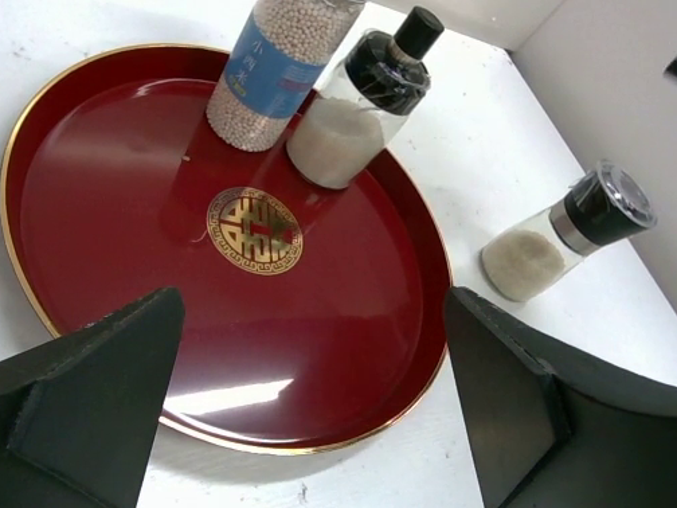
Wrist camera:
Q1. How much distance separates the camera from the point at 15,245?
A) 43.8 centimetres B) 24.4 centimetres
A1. B

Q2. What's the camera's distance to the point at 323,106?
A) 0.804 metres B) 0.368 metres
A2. B

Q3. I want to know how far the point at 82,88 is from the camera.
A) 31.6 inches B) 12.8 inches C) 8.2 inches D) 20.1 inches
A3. B

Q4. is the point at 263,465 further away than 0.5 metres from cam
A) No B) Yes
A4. A

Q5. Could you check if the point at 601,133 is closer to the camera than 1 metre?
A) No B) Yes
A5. B

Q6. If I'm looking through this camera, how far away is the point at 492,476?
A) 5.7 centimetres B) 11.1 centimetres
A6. B

